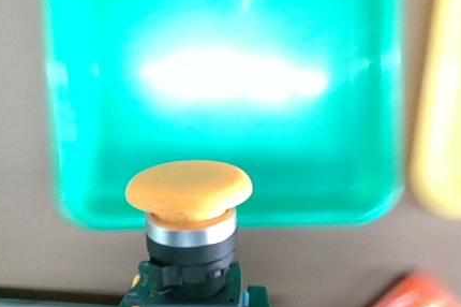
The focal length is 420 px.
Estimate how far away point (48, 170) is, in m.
0.33
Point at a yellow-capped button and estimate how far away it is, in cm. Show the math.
Location: (190, 192)
Opposite edges: (134, 206), (249, 177)
Size in pixels = √((249 − 134)² + (206 − 177)²) = 119 px
Actual size ≈ 3.9 cm
Distance from the camera = focal length × actual size ÷ size in pixels = 420 × 3.9 ÷ 119 = 13.8 cm
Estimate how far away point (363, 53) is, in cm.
31.1
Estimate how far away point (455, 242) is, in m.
0.33
